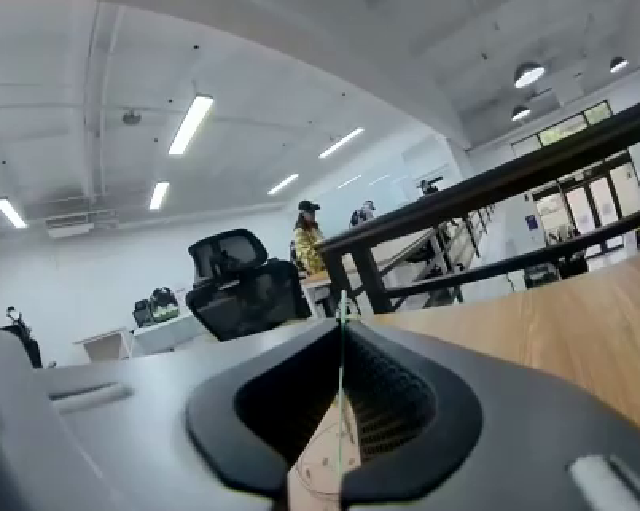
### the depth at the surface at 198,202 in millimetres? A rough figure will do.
About 5622 mm.

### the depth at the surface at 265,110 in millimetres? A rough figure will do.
About 3897 mm.

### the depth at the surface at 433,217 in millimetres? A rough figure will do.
About 589 mm.

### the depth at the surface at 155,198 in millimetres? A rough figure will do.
About 4156 mm.

